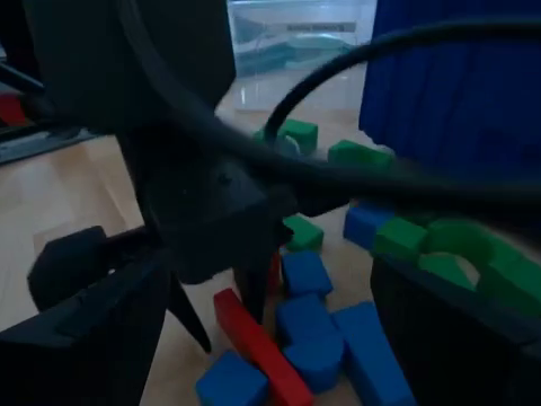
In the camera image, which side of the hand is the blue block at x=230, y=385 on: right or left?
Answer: Left
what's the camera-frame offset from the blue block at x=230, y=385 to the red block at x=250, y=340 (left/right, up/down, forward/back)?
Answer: 12 millimetres right, then 18 millimetres up, then 21 millimetres forward
